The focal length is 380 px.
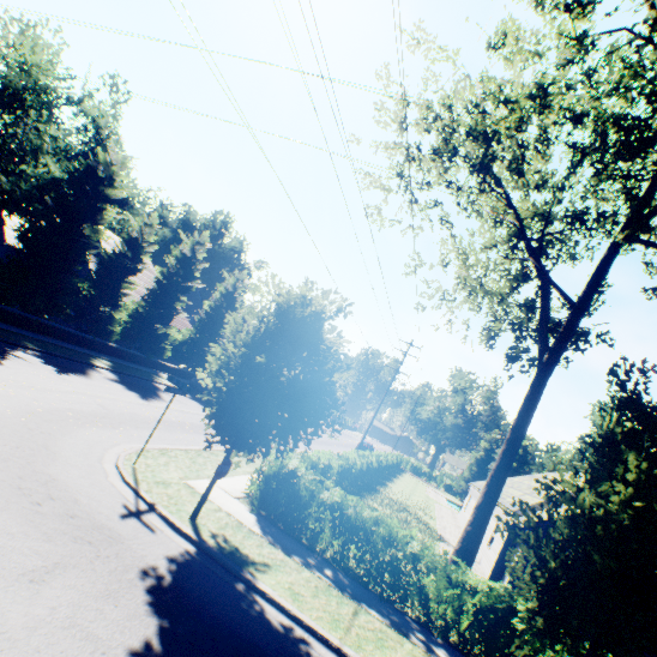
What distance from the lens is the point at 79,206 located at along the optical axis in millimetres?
20548

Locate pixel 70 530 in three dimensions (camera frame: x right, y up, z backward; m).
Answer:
(-4.39, -3.47, -6.51)

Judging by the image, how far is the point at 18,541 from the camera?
5.70 metres

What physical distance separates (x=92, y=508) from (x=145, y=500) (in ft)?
4.48

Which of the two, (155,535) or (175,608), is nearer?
(175,608)

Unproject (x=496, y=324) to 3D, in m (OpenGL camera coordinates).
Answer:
(7.37, 0.13, -16.52)

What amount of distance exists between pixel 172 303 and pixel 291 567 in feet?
76.7

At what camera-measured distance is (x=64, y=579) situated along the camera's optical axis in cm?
539

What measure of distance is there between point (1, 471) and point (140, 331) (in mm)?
21473

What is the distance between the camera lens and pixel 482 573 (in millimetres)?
18216

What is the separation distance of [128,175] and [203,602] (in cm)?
3060

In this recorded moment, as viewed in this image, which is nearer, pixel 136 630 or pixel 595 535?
pixel 136 630

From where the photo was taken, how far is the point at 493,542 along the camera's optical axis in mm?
19348

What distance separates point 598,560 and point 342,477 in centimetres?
1571

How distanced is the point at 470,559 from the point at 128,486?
10.6 m

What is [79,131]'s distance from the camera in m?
25.0

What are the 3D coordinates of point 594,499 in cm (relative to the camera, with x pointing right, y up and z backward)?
(469, -303, -644)

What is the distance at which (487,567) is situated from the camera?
59.8 feet

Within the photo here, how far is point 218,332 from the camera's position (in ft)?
112

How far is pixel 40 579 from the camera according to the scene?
519 cm

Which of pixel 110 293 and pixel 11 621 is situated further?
pixel 110 293

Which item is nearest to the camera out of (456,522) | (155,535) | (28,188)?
(155,535)

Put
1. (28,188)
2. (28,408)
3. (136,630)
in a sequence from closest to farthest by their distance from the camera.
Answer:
(136,630), (28,408), (28,188)
